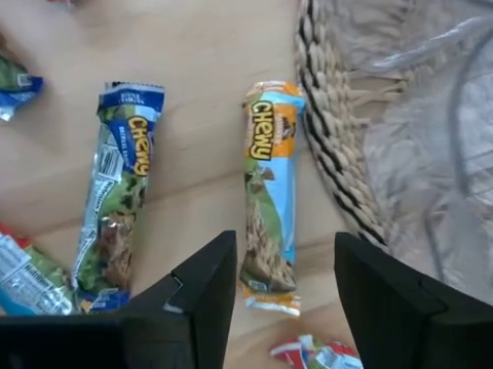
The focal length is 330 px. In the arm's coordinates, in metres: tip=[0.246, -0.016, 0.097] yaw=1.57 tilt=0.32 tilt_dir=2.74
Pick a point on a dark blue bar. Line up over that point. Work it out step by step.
Dark blue bar: pixel (119, 195)
Going straight down, the gripper lands at: (257, 214)
Error right in the picture ≈ -0.076 m
Error up in the picture ≈ 0.011 m
Picture right, in the arm's axes = (cos(yaw), sin(yaw)) = (cos(1.57), sin(1.57)) = (0.001, 1.000)
Picture up, in the arm's axes = (-sin(yaw), cos(yaw)) = (-1.000, 0.001)
Move = error right × picture right + error up × picture up = -0.076 × (0.001, 1.000) + 0.011 × (-1.000, 0.001) = (-0.011, -0.076) m
New position = tip + move = (0.246, -0.016) + (-0.011, -0.076) = (0.235, -0.092) m
Length of the move = √((-0.011)² + (-0.076)²) = 0.077 m
Lined up before the move (within 0.02 m)? 0.077 ≥ 0.02, so no
